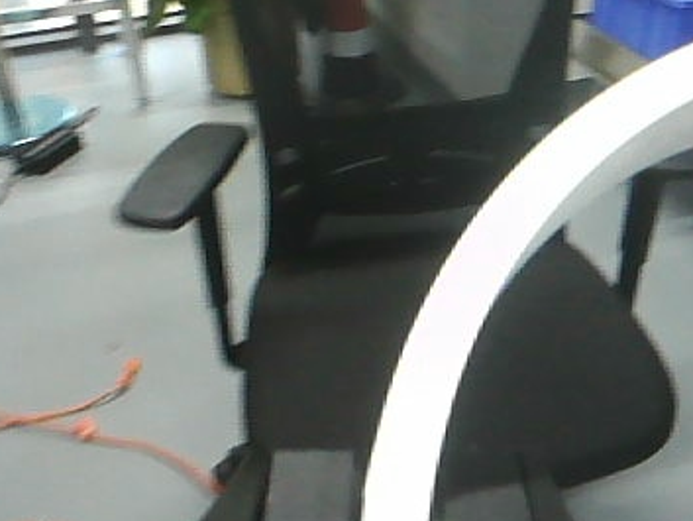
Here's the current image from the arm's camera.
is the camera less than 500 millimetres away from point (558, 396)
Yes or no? no
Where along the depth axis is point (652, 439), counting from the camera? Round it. 104 centimetres
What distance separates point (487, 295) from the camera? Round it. 11 centimetres
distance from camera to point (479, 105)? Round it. 127 centimetres
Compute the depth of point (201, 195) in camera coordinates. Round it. 105 centimetres
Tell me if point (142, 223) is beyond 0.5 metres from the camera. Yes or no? yes
